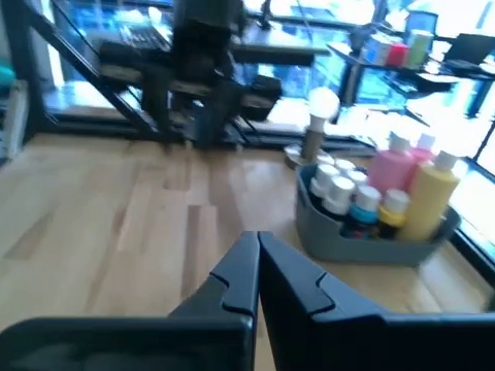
**Question:** how big is the yellow bottle at pixel 435,183 lengthwise
Answer in inches. Digits only.
**Answer:** 4.8

**Question:** Tell me the distance between the yellow bottle at pixel 435,183 and the pink bottle at pixel 392,164. Answer in inches. Digits only.
**Answer:** 2.1

